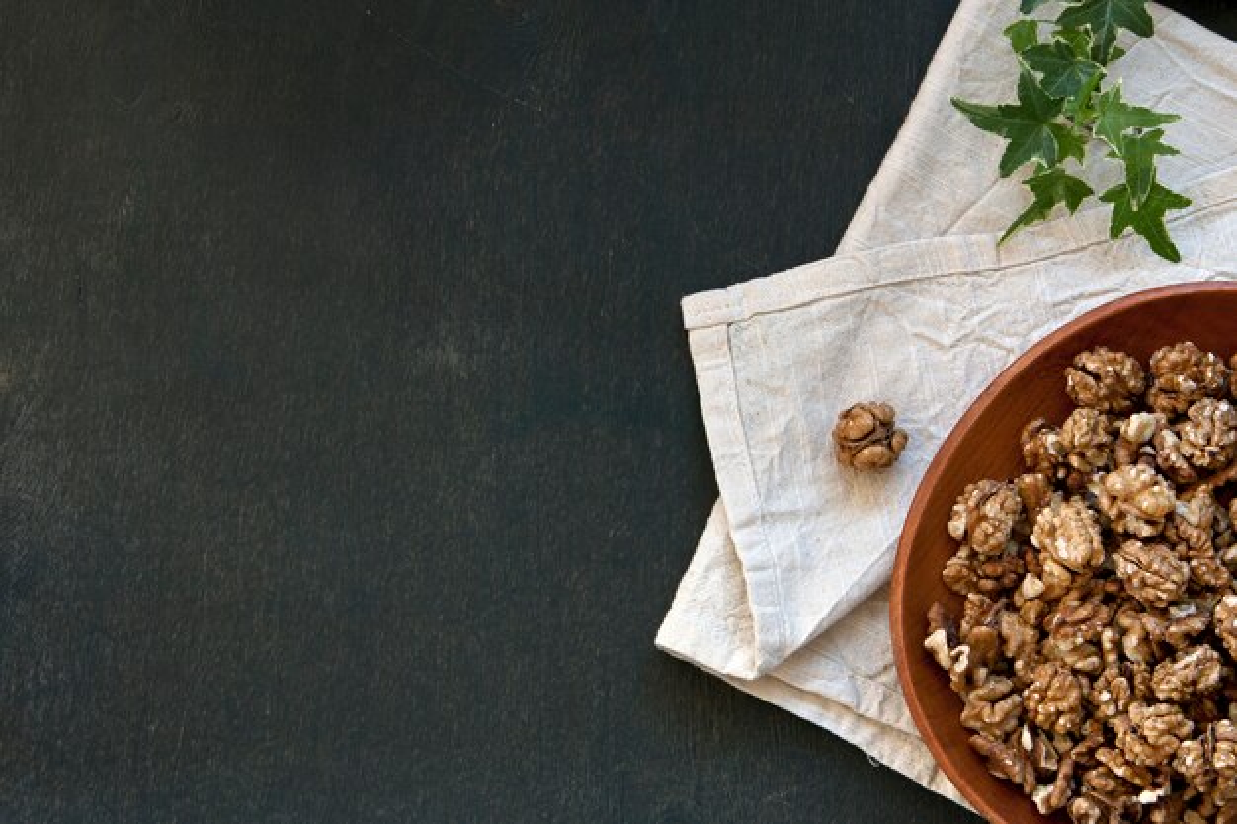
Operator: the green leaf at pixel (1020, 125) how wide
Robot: About 34 millimeters.
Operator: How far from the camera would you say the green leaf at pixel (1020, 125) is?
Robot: Roughly 904 millimeters.
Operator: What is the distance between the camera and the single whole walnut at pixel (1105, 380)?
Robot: Looks like 897 millimeters.
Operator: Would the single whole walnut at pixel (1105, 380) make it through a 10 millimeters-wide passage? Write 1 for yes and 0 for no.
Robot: 0
